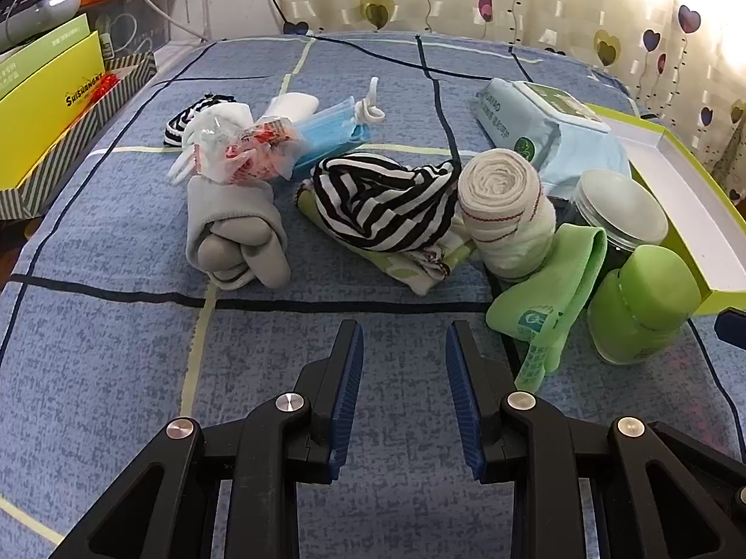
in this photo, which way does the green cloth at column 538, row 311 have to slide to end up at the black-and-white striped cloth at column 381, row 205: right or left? Left.
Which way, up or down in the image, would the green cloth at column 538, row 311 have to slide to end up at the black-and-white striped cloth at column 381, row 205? Up.
